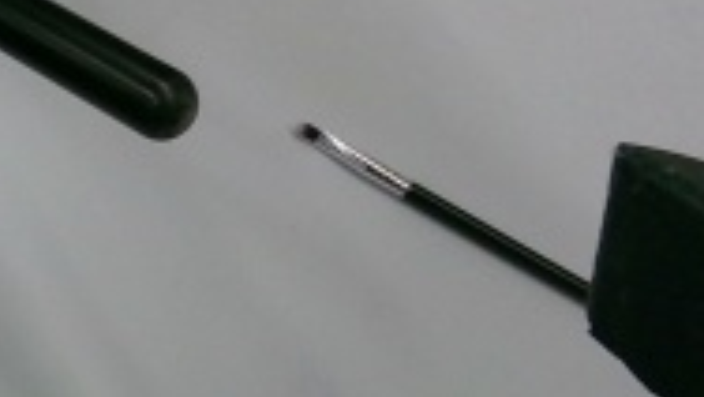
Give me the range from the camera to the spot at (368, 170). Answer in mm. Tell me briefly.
Its depth is about 247mm.

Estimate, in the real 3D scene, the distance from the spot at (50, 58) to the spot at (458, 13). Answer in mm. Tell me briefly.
Just about 192mm.

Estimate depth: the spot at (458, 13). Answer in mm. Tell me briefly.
It's about 292mm away.

